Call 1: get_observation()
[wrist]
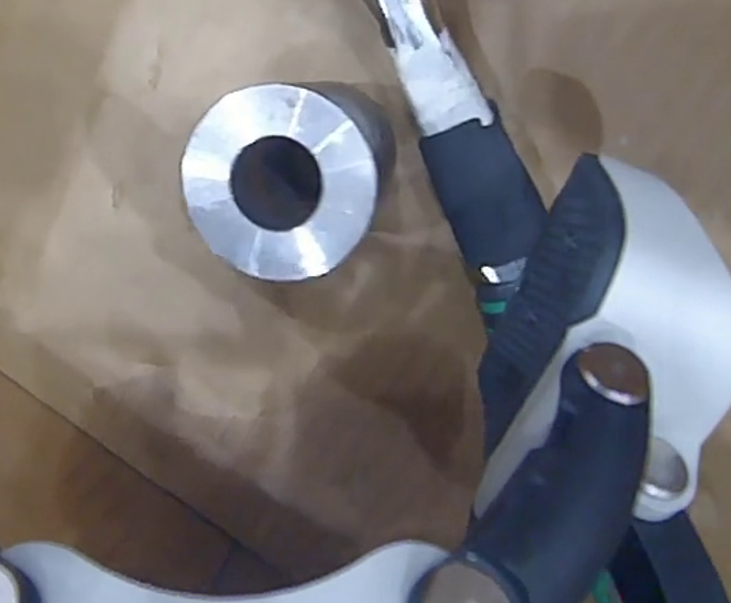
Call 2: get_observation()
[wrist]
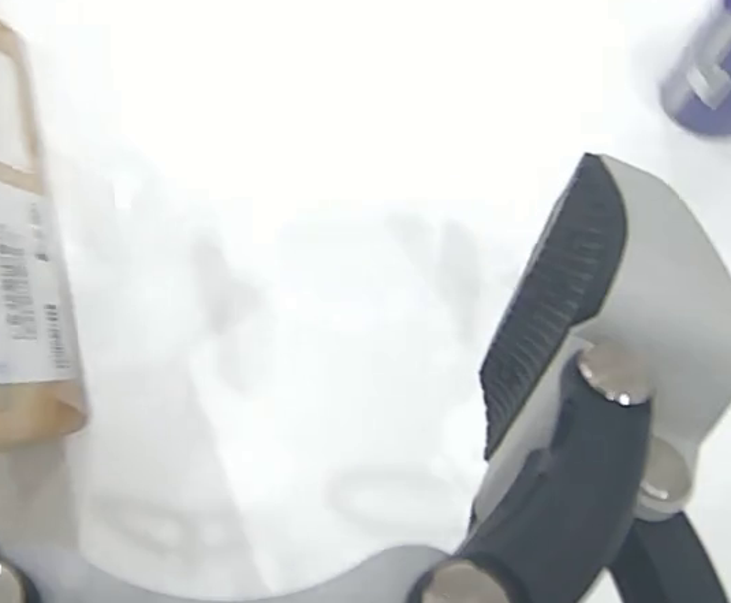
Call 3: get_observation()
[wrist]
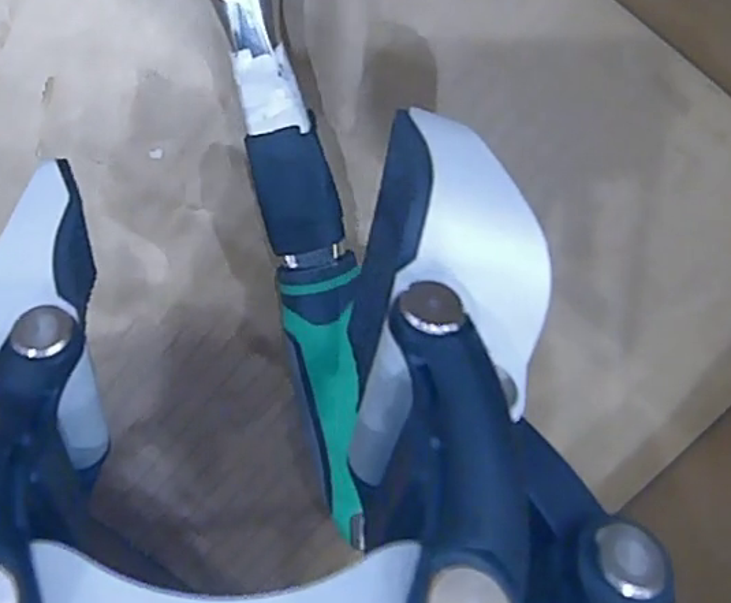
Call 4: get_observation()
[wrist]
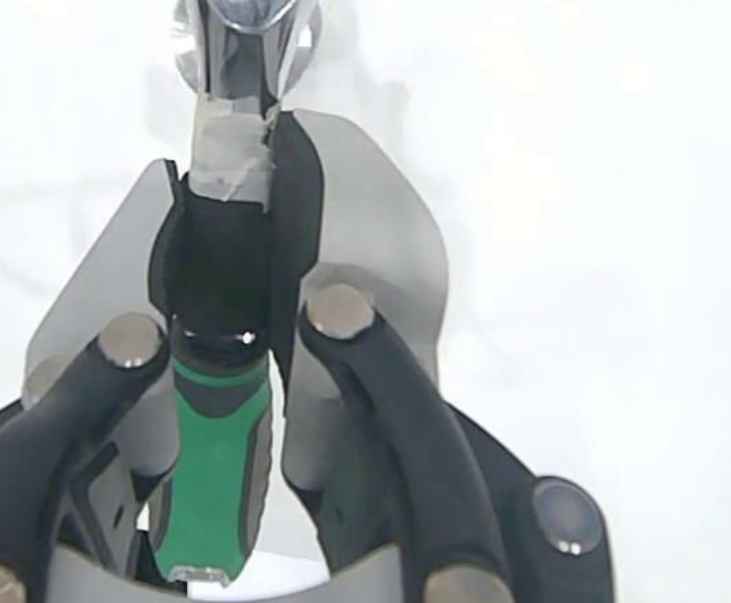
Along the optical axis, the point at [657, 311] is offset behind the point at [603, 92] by four centimetres.
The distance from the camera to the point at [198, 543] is fourteen centimetres.
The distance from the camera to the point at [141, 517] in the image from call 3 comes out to twenty-two centimetres.
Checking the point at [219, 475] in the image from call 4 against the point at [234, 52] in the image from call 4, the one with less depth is the point at [234, 52] in the image from call 4.
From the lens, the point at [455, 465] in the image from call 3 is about eight centimetres away.
